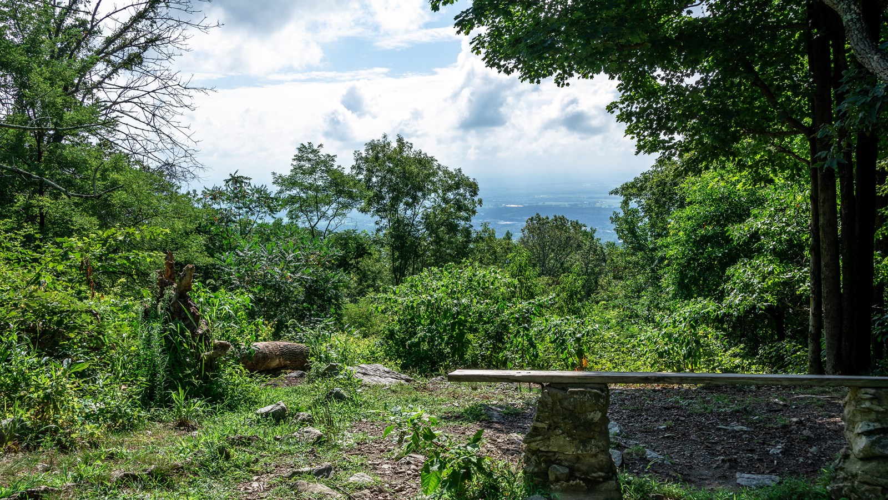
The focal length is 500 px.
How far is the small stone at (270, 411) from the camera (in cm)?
479.3
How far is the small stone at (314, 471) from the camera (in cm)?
361.5
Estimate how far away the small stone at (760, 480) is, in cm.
372.3
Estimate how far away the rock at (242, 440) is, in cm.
410.9
